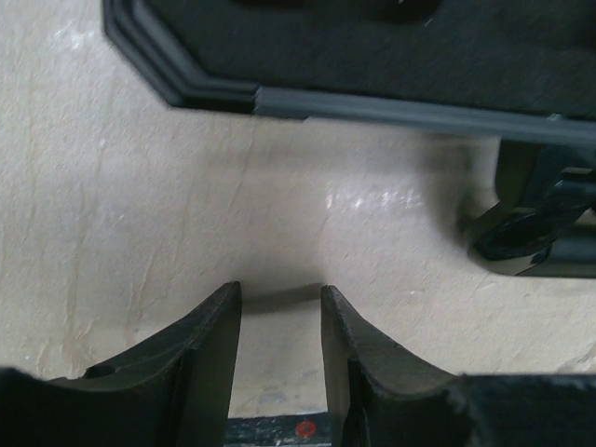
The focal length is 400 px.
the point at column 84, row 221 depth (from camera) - 135 millimeters
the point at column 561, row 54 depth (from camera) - 77 millimeters
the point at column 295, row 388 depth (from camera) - 174 millimeters
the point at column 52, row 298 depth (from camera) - 145 millimeters
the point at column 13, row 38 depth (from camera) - 112 millimeters
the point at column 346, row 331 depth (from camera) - 94 millimeters
